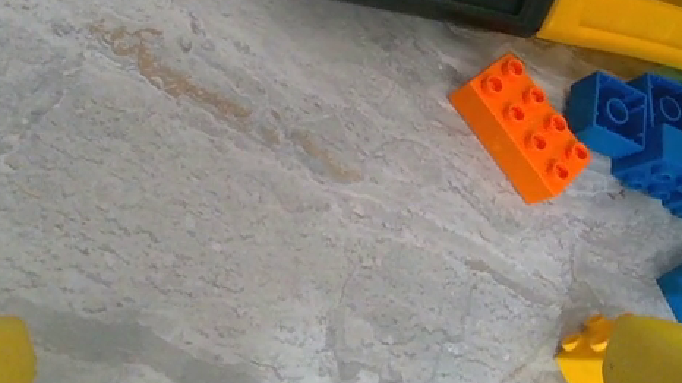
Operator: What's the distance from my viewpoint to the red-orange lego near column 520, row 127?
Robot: 25.7 centimetres
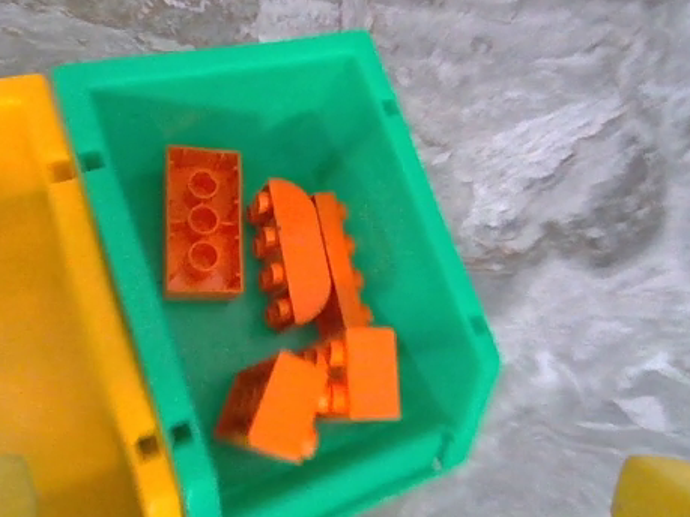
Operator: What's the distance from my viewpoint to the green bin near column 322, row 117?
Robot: 26.5 centimetres
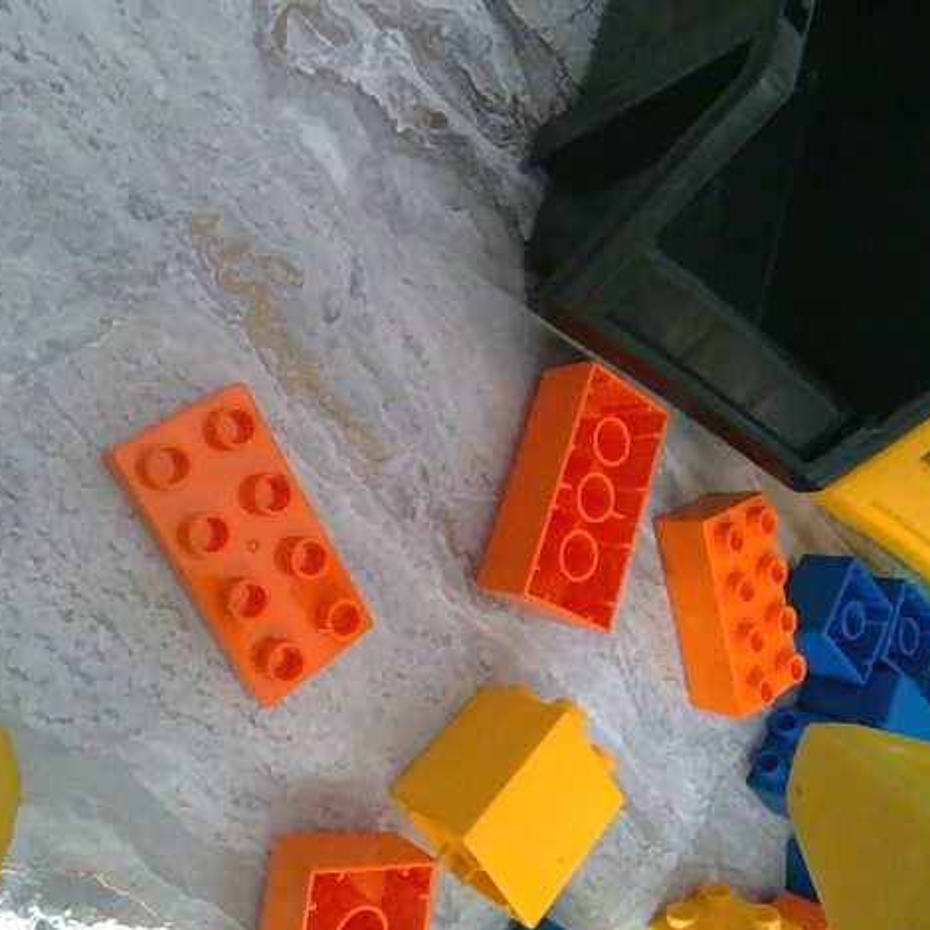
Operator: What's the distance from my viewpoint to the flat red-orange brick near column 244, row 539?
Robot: 16.5 centimetres
